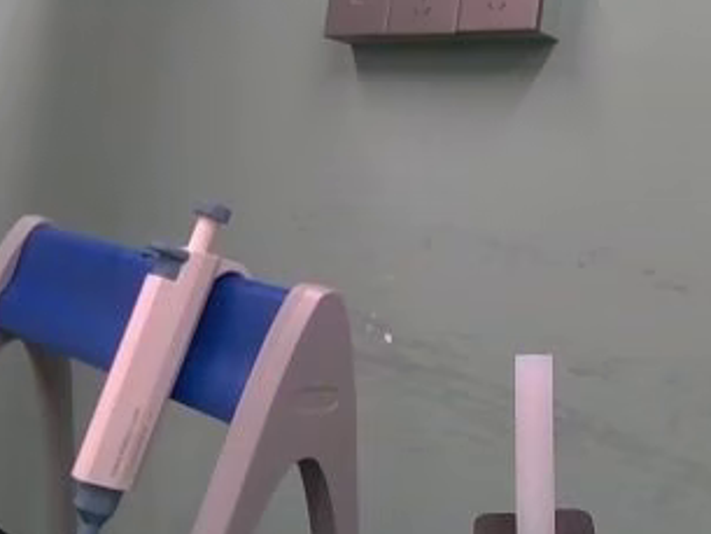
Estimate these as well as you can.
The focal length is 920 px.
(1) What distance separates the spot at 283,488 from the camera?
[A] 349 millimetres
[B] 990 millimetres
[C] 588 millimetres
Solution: [B]
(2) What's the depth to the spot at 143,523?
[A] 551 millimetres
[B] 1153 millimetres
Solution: [B]
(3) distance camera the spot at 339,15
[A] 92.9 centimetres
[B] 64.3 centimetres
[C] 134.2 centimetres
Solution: [A]
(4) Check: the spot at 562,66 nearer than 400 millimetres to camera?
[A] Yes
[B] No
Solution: [B]
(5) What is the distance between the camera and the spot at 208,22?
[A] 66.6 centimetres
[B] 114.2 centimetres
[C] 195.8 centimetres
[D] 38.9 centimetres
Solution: [B]
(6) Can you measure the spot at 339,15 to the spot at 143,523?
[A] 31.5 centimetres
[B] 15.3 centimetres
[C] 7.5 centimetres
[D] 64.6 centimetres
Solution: [D]
